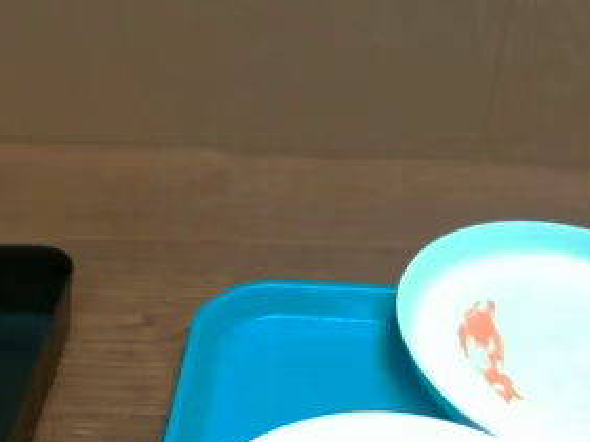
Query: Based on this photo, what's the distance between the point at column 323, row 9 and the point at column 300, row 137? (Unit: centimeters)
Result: 11.4
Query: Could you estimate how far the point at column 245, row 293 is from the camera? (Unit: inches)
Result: 15.5
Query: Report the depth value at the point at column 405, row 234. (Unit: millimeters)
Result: 498
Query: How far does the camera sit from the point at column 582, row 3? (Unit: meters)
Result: 0.570
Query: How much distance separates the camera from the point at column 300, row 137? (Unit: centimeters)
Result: 62.5
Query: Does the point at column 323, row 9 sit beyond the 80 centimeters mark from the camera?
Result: Nope.
